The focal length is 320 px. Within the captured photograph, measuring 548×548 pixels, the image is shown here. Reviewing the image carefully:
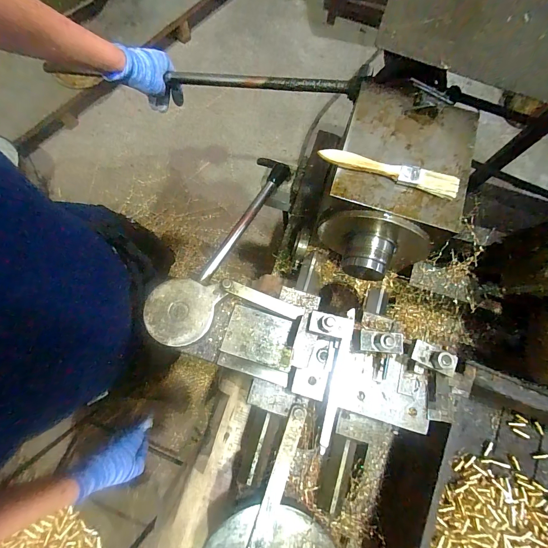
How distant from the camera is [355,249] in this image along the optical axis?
423 mm

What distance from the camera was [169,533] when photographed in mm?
555

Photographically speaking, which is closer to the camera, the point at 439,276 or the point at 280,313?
the point at 280,313

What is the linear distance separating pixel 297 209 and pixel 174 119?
46.77 inches

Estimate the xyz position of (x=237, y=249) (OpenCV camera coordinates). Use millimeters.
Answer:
(-167, -112, 1465)

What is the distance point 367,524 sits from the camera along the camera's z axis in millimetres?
540

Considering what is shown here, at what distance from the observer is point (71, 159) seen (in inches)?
61.00

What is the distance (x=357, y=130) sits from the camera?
40.2 cm

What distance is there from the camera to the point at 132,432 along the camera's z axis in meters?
0.513

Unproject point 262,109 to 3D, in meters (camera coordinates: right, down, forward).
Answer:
(-0.059, -0.839, 1.646)

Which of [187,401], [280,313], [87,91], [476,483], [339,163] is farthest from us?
[87,91]

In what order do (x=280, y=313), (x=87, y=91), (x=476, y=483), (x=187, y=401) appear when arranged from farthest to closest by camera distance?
(x=87, y=91) > (x=187, y=401) > (x=476, y=483) > (x=280, y=313)

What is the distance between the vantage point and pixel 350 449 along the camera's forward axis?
18.95 inches

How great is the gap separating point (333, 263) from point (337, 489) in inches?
13.26

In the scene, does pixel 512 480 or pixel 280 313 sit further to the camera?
pixel 512 480

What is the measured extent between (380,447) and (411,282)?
309 millimetres

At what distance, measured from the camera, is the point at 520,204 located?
0.694m

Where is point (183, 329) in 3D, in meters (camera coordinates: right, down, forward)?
(-0.130, 0.079, 0.459)

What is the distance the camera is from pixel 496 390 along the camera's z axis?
489 mm

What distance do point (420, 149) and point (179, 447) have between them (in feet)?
4.164

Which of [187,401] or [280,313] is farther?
[187,401]

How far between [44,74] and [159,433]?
161.8 cm

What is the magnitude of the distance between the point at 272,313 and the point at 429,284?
29.7cm
